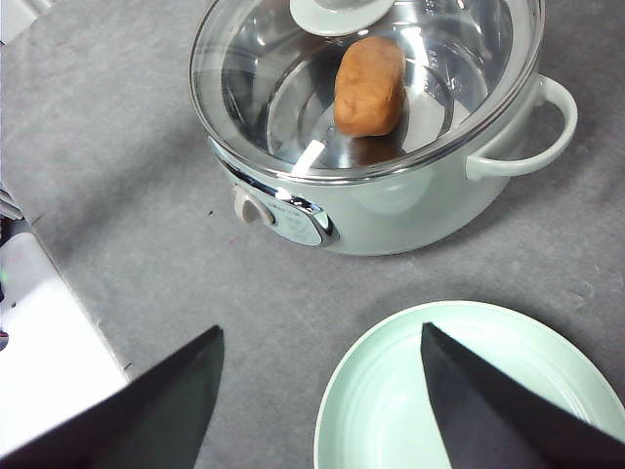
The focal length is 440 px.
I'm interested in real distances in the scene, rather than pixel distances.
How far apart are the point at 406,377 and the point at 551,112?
0.266 metres

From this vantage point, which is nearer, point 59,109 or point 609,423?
point 609,423

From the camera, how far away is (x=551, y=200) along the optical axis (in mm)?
364

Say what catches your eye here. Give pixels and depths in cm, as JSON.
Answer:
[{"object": "green plate", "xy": [391, 392], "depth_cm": 32.9}, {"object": "steamer", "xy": [391, 187], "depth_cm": 26.6}]

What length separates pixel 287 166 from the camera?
280 millimetres

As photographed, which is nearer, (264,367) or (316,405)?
(316,405)

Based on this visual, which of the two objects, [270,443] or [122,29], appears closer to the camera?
[270,443]

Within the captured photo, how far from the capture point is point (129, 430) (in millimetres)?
74

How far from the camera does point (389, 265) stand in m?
0.375

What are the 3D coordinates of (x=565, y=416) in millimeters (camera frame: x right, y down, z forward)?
(43, 32, 78)

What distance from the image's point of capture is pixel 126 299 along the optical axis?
42.5 centimetres

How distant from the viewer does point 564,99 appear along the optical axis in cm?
26.1

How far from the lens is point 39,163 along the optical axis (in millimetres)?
535

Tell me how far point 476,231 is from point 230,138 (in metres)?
0.212

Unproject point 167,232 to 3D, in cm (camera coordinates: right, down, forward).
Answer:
(-15.5, -0.1, 44.7)

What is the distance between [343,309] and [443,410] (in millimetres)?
265

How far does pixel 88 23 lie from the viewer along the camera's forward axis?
0.631 metres

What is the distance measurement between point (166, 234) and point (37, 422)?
0.201 m
